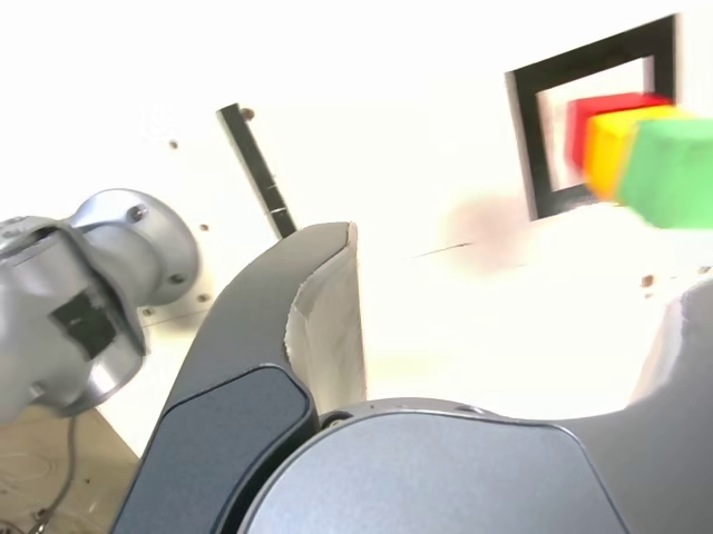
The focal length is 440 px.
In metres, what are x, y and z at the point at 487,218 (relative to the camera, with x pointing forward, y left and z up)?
(0.324, -0.100, 0.036)

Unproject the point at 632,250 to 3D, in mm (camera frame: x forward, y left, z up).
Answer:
(326, -211, 13)

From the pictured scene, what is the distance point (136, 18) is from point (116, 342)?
8.33 inches

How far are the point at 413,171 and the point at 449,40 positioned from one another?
8.6 centimetres

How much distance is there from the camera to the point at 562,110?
281 millimetres

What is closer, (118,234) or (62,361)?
(62,361)

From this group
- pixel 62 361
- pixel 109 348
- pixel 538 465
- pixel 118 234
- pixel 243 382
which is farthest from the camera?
pixel 118 234

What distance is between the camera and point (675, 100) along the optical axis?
0.272 metres

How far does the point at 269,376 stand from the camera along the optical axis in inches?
2.85

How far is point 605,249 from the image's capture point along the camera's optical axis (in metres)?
0.327

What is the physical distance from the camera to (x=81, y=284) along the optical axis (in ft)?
0.869

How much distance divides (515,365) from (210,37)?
13.94 inches

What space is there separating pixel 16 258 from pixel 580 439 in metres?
0.279

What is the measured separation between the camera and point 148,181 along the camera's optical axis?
0.333 m

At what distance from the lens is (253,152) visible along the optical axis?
31.5 centimetres

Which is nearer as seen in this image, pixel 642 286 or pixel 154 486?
pixel 154 486

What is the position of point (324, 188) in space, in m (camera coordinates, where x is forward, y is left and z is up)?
(0.324, 0.021, 0.059)

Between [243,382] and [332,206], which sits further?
[332,206]

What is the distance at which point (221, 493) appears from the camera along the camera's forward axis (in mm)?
58

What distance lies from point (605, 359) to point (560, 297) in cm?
8.2

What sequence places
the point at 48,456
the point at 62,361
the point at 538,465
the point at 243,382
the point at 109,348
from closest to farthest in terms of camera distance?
the point at 538,465, the point at 243,382, the point at 62,361, the point at 109,348, the point at 48,456

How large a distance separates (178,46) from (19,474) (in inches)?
90.52

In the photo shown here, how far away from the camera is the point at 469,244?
335 mm
